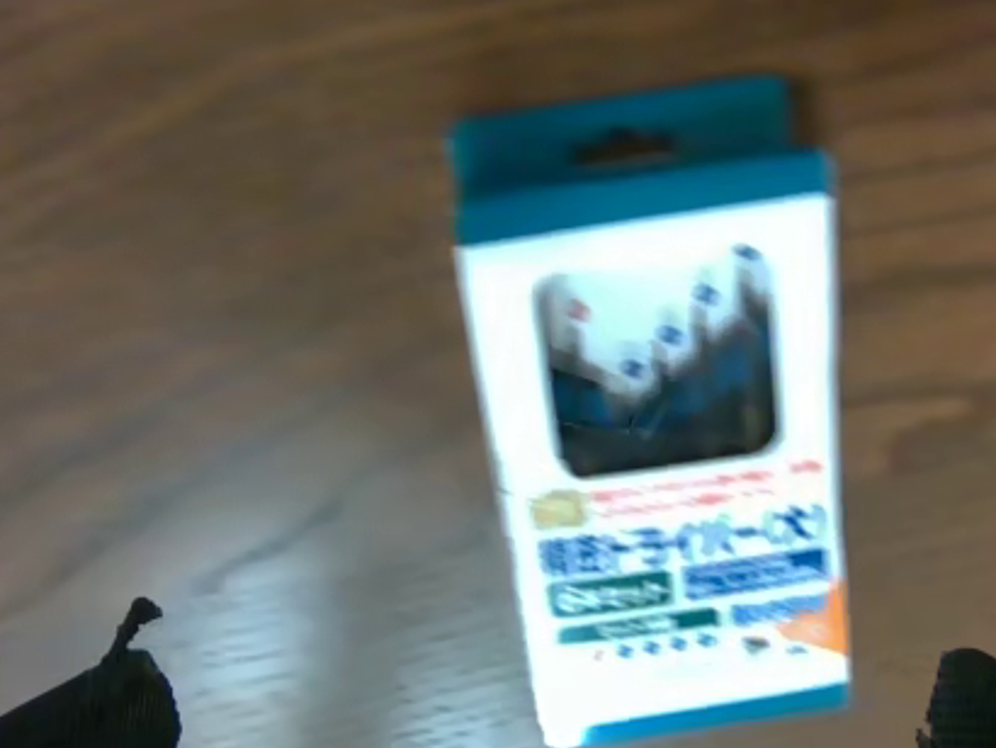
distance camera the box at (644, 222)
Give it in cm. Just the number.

15.8

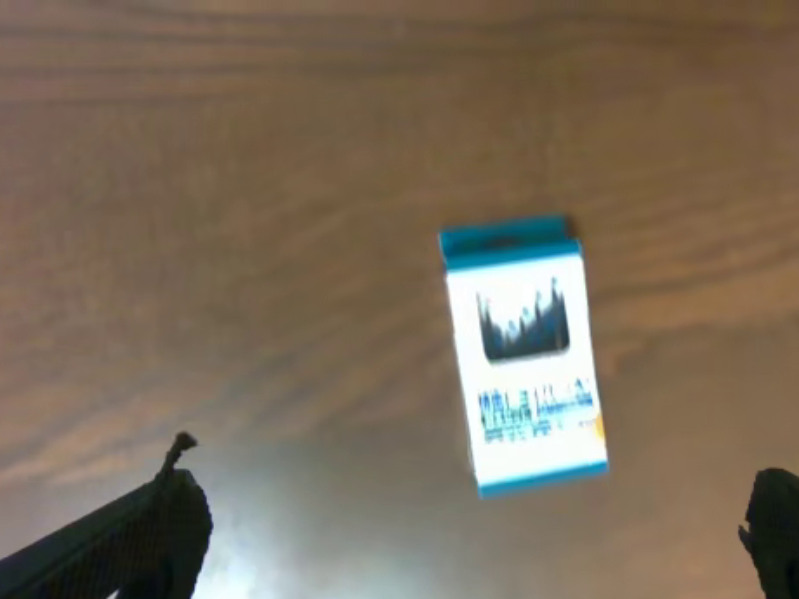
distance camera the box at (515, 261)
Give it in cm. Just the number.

30.9

